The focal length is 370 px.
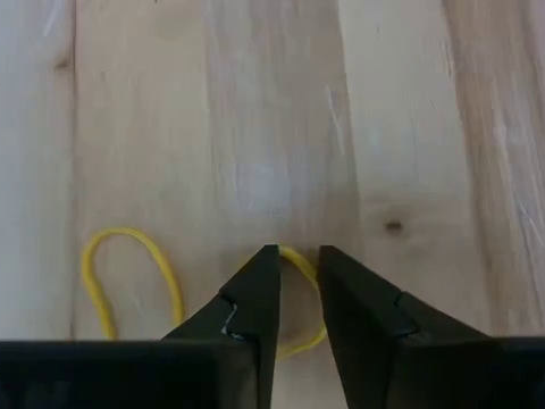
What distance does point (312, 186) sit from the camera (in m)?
0.107

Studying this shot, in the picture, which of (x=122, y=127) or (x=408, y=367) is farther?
(x=122, y=127)

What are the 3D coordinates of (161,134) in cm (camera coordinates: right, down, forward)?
(-3.4, -2.1, 11.3)

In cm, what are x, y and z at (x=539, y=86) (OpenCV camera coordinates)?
(7.3, -3.2, 10.0)

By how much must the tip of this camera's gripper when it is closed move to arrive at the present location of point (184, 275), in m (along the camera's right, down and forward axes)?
(-0.036, 0.003, 0.001)

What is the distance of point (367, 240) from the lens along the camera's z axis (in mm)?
104

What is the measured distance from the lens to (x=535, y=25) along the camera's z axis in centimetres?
10.1

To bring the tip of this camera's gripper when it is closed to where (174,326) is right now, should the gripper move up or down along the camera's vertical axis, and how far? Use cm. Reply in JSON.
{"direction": "down", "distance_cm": 1.9}

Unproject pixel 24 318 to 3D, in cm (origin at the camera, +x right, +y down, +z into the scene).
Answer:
(-7.9, 3.6, 11.6)

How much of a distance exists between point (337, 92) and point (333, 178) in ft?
0.082

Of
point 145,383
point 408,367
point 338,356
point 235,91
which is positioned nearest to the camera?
point 145,383

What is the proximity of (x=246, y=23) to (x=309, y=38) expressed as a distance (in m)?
0.020

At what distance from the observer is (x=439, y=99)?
10.3 centimetres

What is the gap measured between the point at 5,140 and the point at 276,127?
0.089m

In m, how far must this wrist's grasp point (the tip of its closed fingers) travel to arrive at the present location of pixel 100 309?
0.065

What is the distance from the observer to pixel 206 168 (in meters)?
0.111

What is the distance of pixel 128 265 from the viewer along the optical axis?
11.3cm

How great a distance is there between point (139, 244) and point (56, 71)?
63 mm

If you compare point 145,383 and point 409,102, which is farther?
point 409,102

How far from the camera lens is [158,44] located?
0.114m

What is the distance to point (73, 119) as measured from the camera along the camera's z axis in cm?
11.7

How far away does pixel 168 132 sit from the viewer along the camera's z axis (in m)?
0.112

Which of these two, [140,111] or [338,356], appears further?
[140,111]

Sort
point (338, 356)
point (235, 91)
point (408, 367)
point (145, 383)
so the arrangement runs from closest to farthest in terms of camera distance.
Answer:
1. point (145, 383)
2. point (408, 367)
3. point (338, 356)
4. point (235, 91)

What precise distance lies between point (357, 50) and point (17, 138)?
0.111m

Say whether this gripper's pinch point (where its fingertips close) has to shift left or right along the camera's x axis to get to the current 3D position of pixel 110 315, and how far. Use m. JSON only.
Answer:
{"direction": "left", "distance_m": 0.060}
